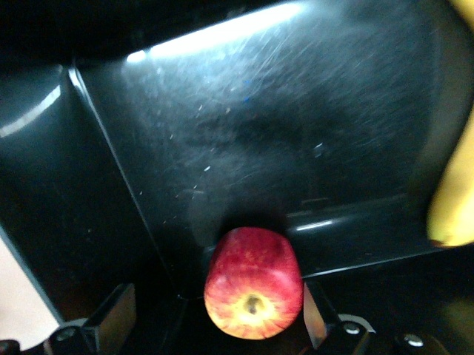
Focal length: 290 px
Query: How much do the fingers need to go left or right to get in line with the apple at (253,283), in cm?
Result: About 1.9 cm to the right, I think.
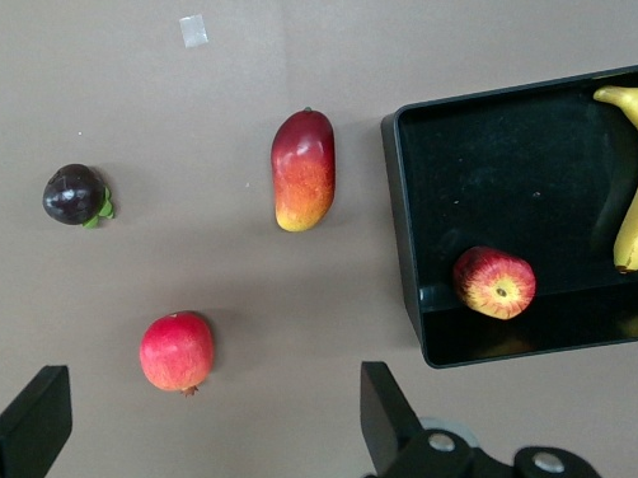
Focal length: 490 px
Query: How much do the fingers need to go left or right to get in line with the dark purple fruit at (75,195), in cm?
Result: About 16.1 cm to the left, I think.
